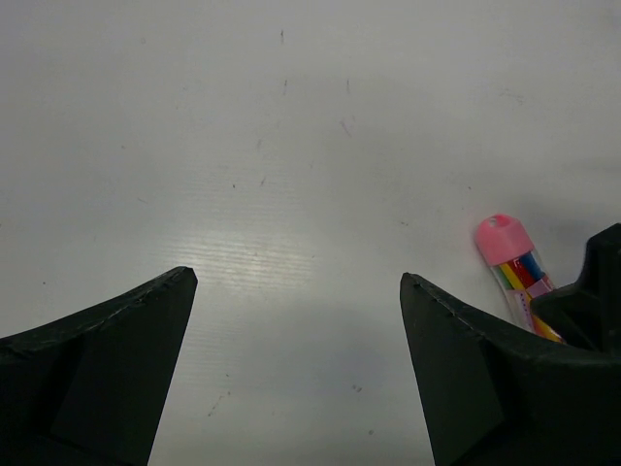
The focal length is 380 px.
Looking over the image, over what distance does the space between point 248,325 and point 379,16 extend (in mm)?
347

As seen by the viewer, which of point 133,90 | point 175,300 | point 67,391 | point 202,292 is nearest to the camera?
point 67,391

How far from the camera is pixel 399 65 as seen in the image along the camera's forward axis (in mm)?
397

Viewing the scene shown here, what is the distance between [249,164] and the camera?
14.67 inches

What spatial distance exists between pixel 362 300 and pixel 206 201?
17.6cm

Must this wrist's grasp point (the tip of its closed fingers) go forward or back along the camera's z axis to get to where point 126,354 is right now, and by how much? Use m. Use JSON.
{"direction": "back", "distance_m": 0.053}

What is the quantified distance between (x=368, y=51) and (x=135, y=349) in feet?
1.27

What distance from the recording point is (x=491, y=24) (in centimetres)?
41.0

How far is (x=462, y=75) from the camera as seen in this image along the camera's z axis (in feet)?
1.31

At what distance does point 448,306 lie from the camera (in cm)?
10.5

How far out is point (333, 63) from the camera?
15.50 inches

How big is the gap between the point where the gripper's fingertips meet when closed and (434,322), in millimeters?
58

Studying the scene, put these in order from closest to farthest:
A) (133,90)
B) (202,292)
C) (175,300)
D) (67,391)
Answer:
(67,391)
(175,300)
(202,292)
(133,90)

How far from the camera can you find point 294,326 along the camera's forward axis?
13.81 inches

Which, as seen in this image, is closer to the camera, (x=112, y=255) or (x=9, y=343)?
(x=9, y=343)

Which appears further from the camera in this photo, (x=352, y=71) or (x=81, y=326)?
(x=352, y=71)

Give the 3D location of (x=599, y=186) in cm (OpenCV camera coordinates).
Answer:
(29.6, -5.1, 38.6)

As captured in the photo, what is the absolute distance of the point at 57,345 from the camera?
2.85 inches

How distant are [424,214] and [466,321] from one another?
0.29 meters

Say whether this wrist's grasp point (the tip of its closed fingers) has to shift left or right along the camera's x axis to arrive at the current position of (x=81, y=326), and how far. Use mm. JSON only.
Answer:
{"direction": "left", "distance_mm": 46}

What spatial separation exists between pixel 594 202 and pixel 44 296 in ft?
1.77

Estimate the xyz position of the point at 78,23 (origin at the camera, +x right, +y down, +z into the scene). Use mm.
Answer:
(-239, -219, 387)

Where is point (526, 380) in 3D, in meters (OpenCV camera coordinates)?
(0.037, 0.025, 0.065)

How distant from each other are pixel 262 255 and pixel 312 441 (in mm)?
172

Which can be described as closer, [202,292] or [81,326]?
[81,326]

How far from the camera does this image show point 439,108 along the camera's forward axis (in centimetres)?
39.2

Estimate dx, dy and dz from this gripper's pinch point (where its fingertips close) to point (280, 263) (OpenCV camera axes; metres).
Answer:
(-0.022, 0.009, 0.210)
